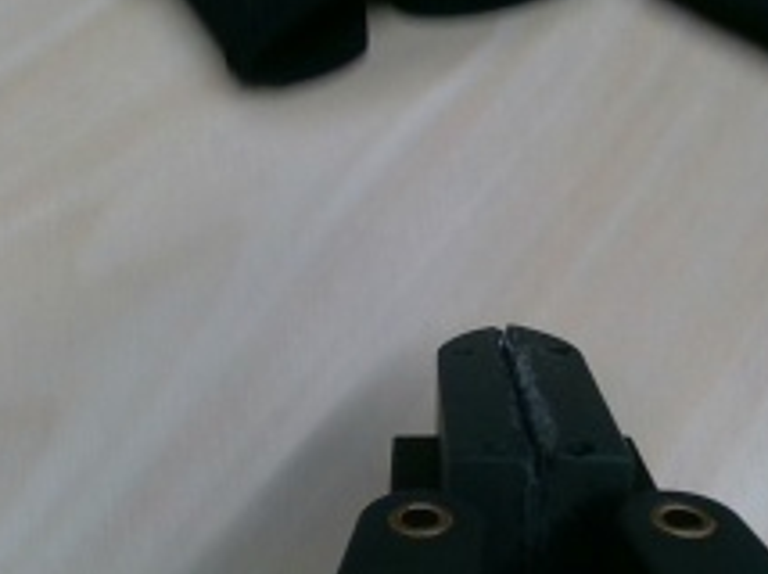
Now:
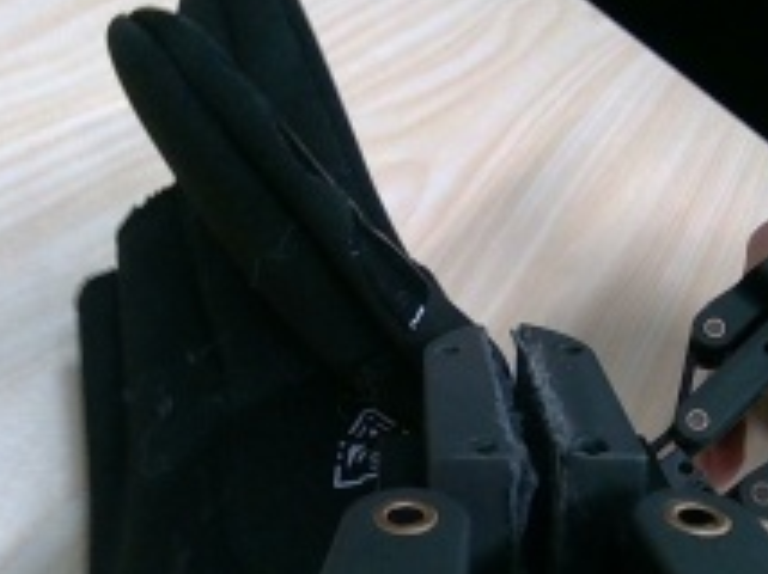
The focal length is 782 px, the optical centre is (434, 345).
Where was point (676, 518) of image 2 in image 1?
on the gripper
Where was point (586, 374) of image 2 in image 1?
on the gripper
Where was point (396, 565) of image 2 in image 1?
on the gripper
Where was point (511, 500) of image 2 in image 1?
on the gripper
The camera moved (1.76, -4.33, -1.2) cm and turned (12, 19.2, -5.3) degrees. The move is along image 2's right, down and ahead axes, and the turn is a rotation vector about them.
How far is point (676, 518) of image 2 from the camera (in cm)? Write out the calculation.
In image 1: it moves with the camera, so can't triangulate
Depth by eye ≈ 7.2 cm
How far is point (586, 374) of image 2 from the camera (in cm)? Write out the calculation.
In image 1: it moves with the camera, so can't triangulate
Depth by eye ≈ 9.6 cm
